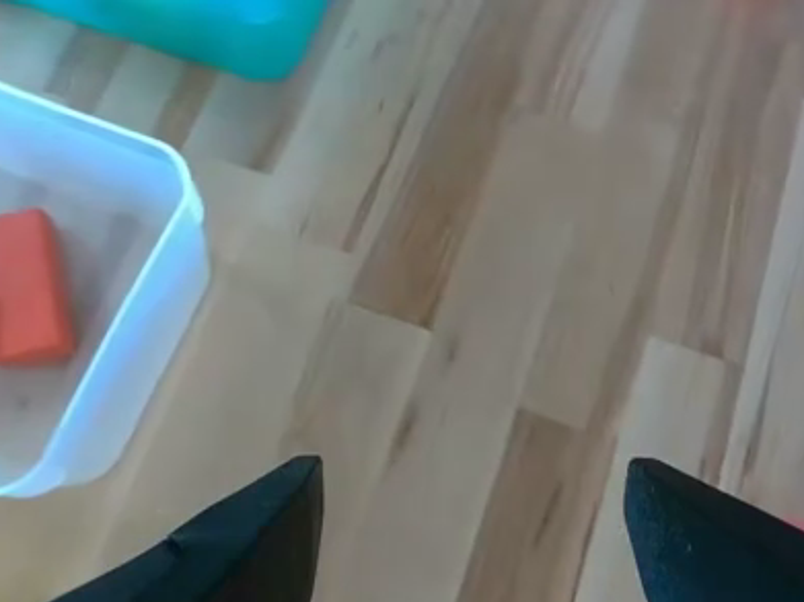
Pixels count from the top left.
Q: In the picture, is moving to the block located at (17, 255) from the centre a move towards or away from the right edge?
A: away from
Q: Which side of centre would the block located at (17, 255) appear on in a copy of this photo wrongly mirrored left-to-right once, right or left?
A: right
